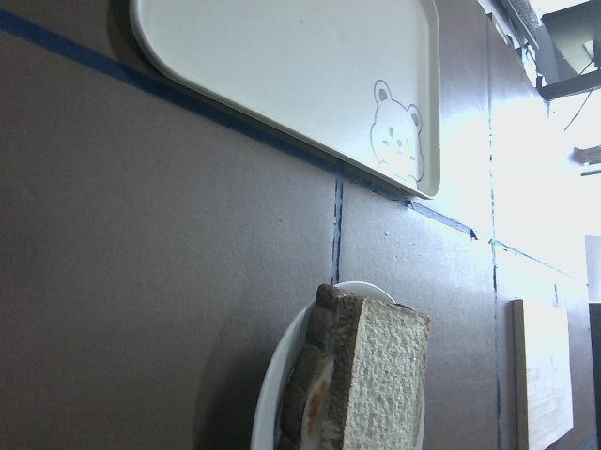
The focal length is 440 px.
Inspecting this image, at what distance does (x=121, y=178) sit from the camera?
0.746 feet

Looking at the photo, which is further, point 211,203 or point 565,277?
point 565,277

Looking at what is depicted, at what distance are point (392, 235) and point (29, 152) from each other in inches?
12.63

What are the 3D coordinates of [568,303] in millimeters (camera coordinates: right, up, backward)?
(619, -176, -1008)

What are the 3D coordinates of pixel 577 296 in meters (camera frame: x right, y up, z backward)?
(0.693, -0.173, -1.090)

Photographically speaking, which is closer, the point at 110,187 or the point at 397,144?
the point at 110,187

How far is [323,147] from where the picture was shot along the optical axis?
0.34 m

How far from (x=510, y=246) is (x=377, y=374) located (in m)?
0.54

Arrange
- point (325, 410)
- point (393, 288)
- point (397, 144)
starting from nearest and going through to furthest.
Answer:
point (325, 410), point (393, 288), point (397, 144)

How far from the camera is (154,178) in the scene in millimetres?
242

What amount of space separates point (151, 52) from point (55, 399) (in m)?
0.18

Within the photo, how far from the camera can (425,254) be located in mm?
481

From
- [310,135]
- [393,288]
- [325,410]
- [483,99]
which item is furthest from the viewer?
[483,99]

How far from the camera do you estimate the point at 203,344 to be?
0.25m

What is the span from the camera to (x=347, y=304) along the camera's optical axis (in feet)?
0.85

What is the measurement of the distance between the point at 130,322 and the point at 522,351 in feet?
2.09

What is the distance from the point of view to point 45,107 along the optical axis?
20.3 centimetres

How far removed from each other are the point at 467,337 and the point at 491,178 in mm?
265

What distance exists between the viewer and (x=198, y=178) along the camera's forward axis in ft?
0.87

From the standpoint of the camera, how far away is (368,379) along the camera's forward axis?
0.26 m

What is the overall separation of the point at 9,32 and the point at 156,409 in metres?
0.19

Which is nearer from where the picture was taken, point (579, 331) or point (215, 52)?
point (215, 52)

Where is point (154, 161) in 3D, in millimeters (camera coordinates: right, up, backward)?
(-81, 37, -243)
